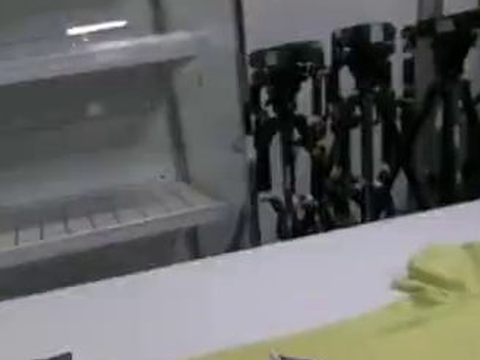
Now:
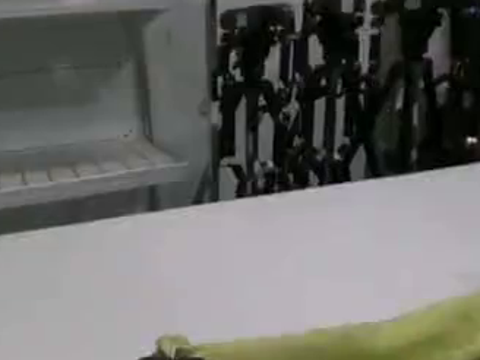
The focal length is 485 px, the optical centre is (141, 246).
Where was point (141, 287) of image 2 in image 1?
[191, 339]
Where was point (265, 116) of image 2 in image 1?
[300, 150]
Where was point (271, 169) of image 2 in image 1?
[310, 201]
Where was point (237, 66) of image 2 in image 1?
[269, 103]
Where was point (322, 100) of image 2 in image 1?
[358, 129]
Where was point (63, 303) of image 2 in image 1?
[115, 359]
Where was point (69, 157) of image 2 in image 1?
[109, 202]
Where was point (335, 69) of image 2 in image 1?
[369, 97]
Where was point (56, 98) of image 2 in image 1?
[93, 146]
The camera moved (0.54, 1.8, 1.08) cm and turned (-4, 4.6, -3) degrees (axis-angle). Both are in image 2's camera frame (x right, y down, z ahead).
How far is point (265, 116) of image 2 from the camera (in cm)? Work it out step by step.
Match in image 1: (300, 150)
Lens distortion: small
Without the rotation = (300, 150) rotated by (4, -4.6, 3) degrees = (266, 124)
Shift in y = 124 - 116 = 8 px, too small to triangulate
Depth ≈ 120.4 cm
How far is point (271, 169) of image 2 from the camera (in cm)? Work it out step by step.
Match in image 1: (310, 201)
Lens distortion: small
Without the rotation = (310, 201) rotated by (4, -4.6, 3) degrees = (272, 176)
Shift in y = 176 - 169 = 7 px, too small to triangulate
Depth ≈ 120.9 cm
